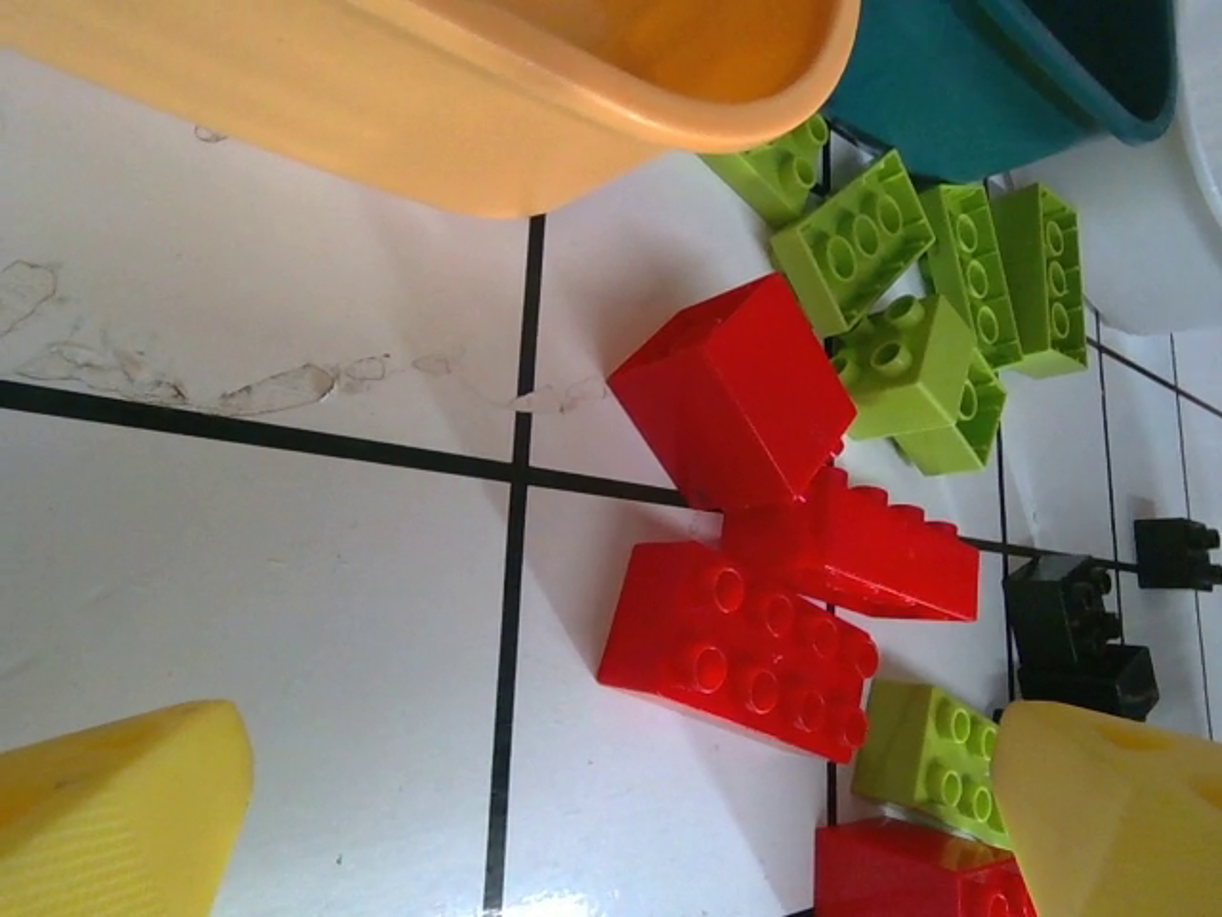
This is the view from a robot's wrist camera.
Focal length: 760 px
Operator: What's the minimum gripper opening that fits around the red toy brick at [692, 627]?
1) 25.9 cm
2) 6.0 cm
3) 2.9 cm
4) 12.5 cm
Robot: 3
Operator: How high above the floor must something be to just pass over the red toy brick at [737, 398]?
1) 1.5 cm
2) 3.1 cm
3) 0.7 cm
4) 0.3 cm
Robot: 2
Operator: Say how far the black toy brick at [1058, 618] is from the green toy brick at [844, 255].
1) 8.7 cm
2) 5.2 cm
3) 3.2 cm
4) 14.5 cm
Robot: 4
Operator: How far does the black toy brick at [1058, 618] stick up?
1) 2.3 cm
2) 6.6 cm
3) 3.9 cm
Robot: 1
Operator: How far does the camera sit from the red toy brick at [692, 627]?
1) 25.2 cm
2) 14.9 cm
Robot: 2
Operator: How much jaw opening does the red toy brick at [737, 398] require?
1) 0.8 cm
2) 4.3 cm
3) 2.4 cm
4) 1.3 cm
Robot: 2
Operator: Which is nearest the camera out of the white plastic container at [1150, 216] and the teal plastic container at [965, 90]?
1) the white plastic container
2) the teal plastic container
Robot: 2
